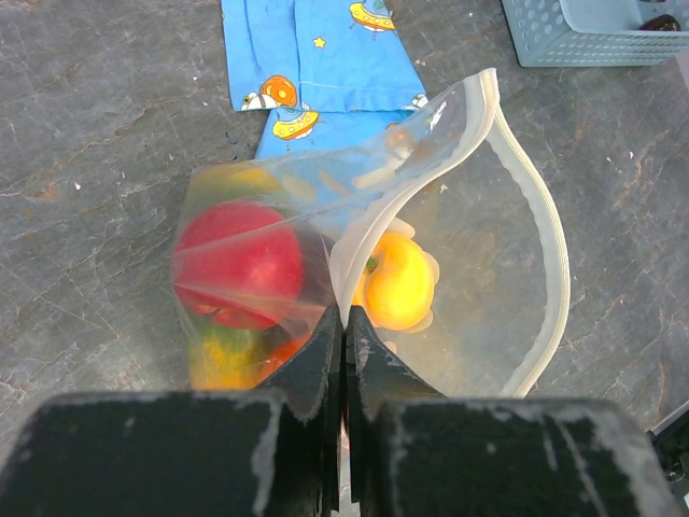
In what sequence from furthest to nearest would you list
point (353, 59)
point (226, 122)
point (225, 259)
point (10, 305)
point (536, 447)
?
point (353, 59) > point (226, 122) > point (10, 305) > point (225, 259) > point (536, 447)

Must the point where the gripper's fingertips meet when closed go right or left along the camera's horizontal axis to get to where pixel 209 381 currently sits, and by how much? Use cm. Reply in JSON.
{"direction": "left", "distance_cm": 10.2}

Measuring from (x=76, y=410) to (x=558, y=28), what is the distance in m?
0.545

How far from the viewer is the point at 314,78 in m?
0.398

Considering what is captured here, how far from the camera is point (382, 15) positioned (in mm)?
425

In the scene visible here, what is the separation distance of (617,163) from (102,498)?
0.656 m

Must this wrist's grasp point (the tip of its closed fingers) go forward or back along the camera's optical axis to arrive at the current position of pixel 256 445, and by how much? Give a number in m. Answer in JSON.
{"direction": "back", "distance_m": 0.117}

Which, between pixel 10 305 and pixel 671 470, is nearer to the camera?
pixel 10 305

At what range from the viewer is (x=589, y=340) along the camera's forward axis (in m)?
0.484

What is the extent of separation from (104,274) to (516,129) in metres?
0.451

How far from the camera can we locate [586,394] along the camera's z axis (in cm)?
47.0

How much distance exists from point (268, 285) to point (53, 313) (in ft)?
0.597

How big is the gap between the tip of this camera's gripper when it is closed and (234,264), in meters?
0.110

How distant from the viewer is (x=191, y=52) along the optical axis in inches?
14.42

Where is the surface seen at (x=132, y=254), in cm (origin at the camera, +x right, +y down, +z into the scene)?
(-17.0, -0.2, 32.5)

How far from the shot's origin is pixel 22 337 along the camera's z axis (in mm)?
292

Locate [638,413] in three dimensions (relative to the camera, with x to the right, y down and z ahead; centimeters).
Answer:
(34.3, 18.5, 49.5)

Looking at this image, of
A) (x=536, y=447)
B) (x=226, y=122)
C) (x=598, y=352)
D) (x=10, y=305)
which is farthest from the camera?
(x=598, y=352)

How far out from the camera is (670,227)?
1.872ft

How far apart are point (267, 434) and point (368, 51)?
44.7cm

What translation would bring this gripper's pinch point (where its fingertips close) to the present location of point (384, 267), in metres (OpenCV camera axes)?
(0.022, -0.013, 0.100)

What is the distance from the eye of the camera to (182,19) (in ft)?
1.207

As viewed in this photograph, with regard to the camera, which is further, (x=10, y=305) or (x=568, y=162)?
(x=568, y=162)

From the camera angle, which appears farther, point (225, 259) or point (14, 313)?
point (14, 313)

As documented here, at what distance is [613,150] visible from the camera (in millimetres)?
552

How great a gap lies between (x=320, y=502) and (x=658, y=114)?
0.740 metres

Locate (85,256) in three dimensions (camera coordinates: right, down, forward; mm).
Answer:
(-200, -1, 313)
